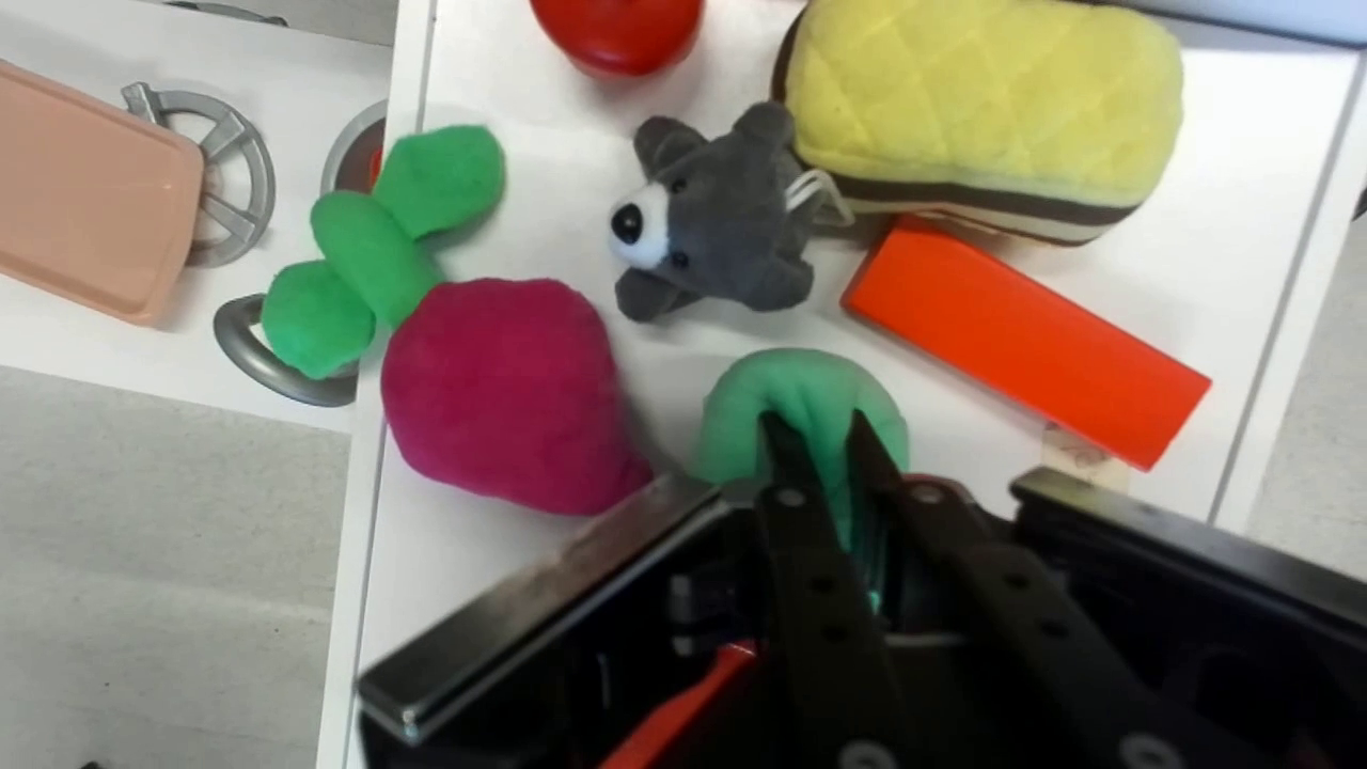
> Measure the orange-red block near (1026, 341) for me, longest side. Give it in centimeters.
About 9.2 centimeters.
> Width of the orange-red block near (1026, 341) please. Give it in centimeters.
About 2.9 centimeters.
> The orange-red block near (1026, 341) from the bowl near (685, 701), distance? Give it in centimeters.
About 13.8 centimeters.
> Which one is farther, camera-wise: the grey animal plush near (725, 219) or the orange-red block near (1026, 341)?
The orange-red block.
